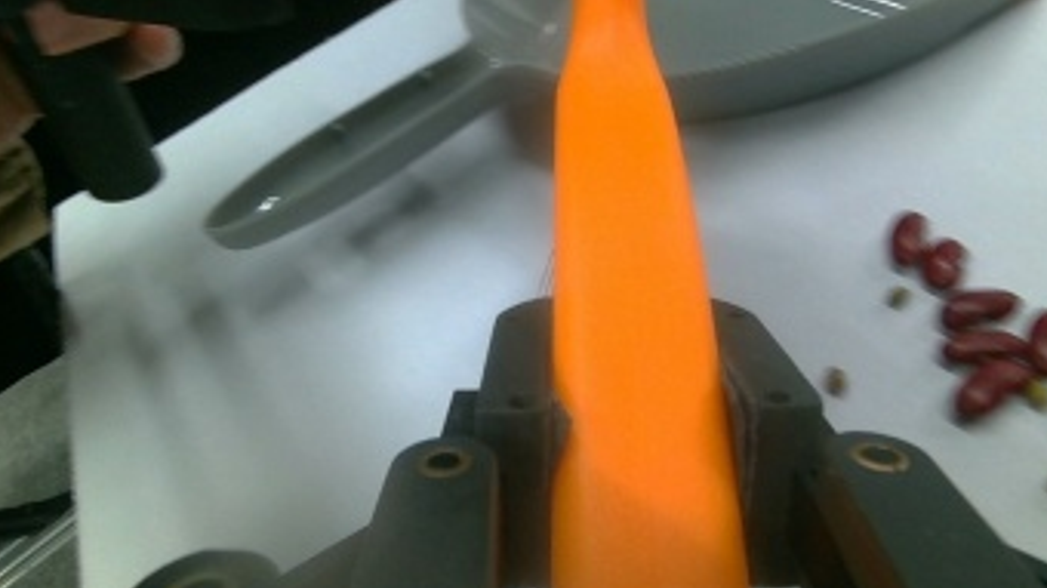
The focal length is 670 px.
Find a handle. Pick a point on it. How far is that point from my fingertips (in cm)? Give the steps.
Where the fingertips would meet: at (612, 351), depth ≈ 11.2 cm
Handle: at (395, 127), depth ≈ 20.1 cm
Ahead = object depth - fingertip depth = 20.1 - 11.2 = 8.9 cm
Right of the fingertips ≈ -5.8 cm
Down from the fingertips ≈ -6.2 cm
Straight-line distance = √(ahead² + right² + down²) = √(8.9² + (-5.8)² + (-6.2)²) = 12.3 cm
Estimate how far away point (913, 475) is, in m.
0.07
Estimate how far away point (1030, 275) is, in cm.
14.9
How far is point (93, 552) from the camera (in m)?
0.19
